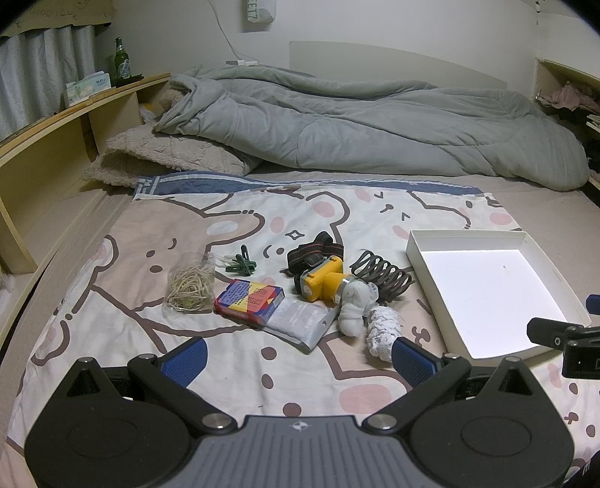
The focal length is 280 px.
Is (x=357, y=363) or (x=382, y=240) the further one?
(x=382, y=240)

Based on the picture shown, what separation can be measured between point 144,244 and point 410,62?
1309mm

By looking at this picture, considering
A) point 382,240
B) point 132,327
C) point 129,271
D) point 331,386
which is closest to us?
point 331,386

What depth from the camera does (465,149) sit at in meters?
0.757

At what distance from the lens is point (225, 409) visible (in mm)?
293

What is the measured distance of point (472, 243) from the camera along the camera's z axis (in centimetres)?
49.7

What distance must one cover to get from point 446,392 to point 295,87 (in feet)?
3.526

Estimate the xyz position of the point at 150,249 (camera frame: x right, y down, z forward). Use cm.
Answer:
(-29.7, -5.1, 50.3)

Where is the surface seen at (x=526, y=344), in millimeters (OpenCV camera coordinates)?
(371, 113, 336)

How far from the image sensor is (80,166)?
79.1 cm

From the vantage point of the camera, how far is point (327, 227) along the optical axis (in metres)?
0.559

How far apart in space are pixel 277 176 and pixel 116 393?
0.785 metres

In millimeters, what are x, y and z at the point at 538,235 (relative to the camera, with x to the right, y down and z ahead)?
(676, -110, 570)

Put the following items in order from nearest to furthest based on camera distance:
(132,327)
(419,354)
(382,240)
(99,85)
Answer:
(419,354) → (132,327) → (382,240) → (99,85)

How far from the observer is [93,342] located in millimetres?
327

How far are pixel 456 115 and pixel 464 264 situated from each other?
0.717m

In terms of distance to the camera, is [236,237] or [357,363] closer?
[357,363]

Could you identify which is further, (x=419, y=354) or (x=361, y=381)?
(x=361, y=381)

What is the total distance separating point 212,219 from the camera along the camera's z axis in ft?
1.918

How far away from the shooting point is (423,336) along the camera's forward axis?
1.213 feet

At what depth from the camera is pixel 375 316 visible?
358 mm

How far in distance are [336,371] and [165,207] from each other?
0.532 meters

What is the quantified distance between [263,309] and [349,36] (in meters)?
1.251
